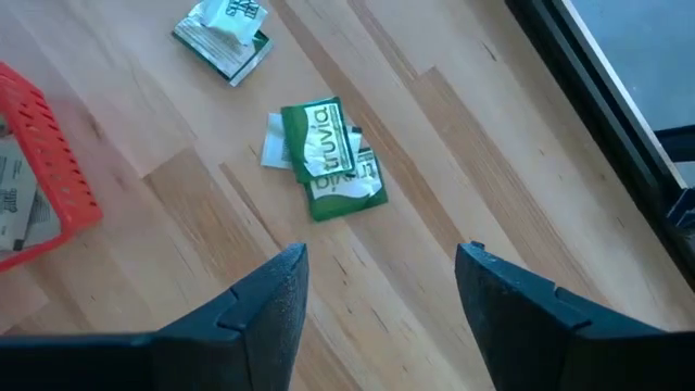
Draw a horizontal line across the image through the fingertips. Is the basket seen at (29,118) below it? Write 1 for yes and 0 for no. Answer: 0.
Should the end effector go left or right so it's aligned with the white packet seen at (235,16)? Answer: Left, no doubt.
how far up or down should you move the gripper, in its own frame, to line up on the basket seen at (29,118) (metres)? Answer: In the end effector's frame, the vertical correction needed to align with the basket seen at (29,118) is 0.030 m up.
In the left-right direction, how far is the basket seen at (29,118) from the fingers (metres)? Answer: 0.179 m to the left, roughly.
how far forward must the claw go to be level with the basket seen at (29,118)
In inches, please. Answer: 3.5 in forward.
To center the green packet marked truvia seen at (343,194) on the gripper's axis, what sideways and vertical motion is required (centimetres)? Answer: You'd move 1.6 cm to the left and 2.6 cm down.
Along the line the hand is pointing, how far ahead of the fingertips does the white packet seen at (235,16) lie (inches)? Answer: 6.1 in in the pointing direction.
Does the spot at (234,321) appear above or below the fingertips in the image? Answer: In the image, the spot at (234,321) is below the fingertips.
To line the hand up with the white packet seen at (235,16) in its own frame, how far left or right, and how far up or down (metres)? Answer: In the gripper's own frame, pointing the fingers straight at the white packet seen at (235,16) calls for a shift of 0.086 m to the left and 0.085 m up.
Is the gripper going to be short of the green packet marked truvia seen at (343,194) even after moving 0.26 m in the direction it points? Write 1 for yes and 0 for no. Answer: 0
